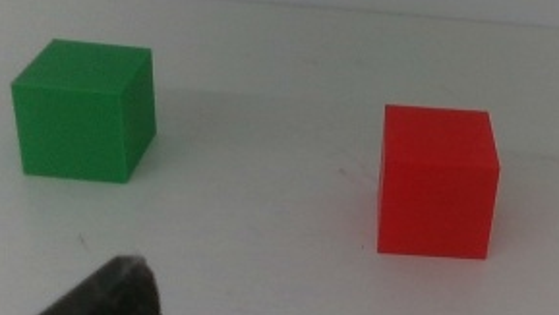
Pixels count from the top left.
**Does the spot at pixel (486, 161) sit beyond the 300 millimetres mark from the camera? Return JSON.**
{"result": true}

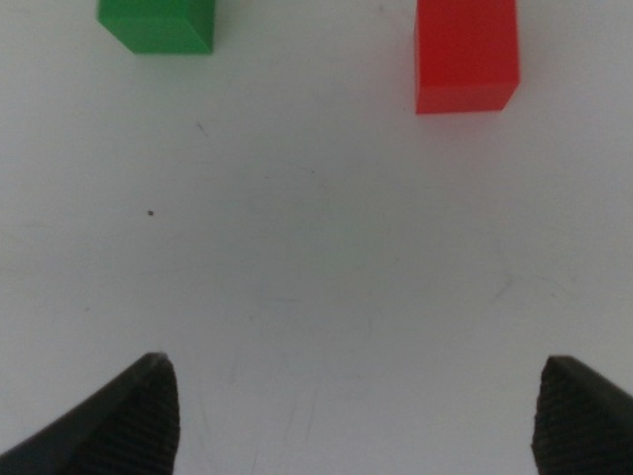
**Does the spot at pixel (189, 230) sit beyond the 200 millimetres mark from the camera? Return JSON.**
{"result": true}

